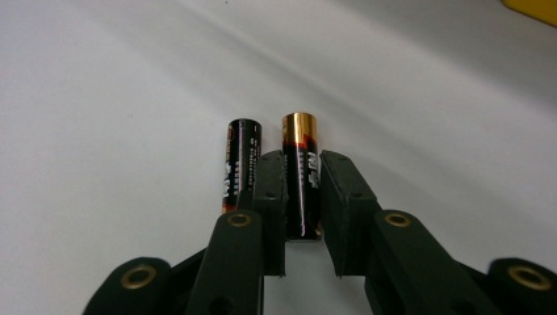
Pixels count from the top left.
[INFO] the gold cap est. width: 0.011 m
